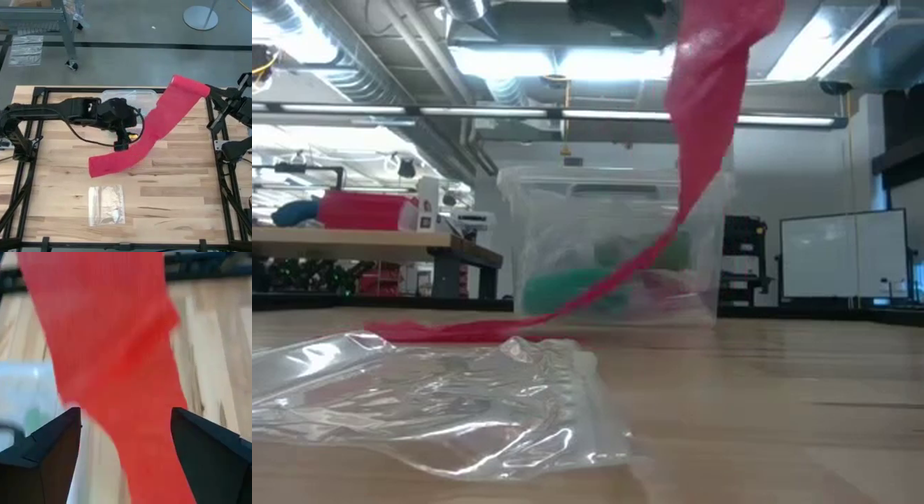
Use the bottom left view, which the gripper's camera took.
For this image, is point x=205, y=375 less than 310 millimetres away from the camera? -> No
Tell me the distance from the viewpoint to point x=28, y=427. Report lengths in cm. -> 23.6 centimetres
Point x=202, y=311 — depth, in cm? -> 47.5 centimetres
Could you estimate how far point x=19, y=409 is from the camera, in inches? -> 9.6 inches
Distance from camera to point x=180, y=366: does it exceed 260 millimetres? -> Yes
